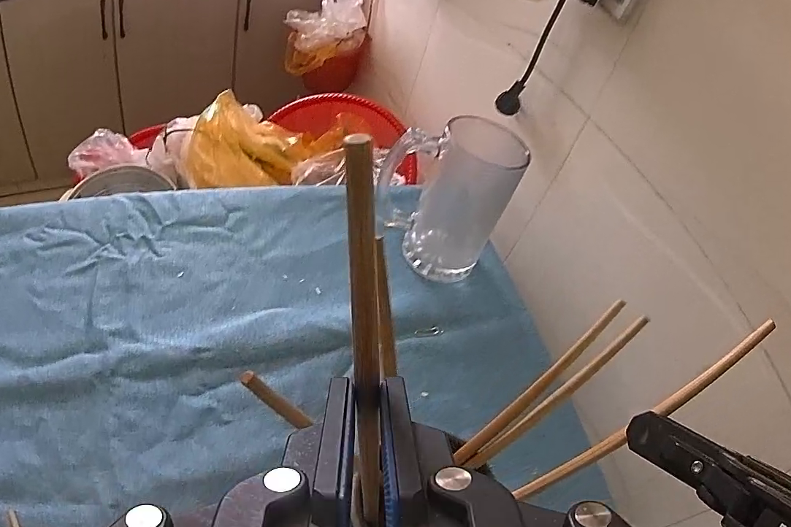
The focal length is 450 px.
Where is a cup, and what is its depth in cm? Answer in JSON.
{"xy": [470, 158], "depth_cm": 35.2}
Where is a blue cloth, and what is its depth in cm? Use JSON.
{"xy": [56, 356], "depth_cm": 30.5}
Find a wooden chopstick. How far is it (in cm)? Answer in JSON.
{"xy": [591, 333], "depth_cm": 21.6}
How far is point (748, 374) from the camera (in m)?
0.30
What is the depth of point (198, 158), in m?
0.70
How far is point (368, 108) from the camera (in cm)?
82.4
